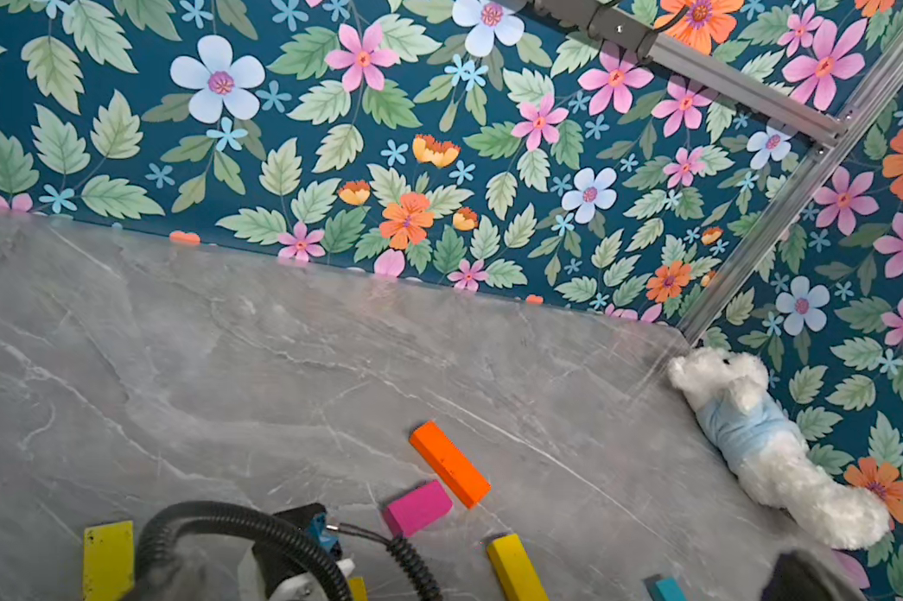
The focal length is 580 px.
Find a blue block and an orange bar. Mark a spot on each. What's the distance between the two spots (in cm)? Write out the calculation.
Blue block: pixel (668, 596), depth ≈ 57.1 cm
Orange bar: pixel (432, 445), depth ≈ 58.1 cm
Gap across the image ≈ 27.1 cm
Depth gap = 58.1 - 57.1 = 1.0 cm
Straight-line distance = √(gap across the image² + depth gap²) = √(27.1² + 1.0²) = 27.1 cm
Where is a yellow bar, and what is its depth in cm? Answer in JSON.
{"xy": [518, 578], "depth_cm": 51.4}
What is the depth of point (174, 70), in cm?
57.5
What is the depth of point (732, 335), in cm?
101.6
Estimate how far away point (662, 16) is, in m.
0.690
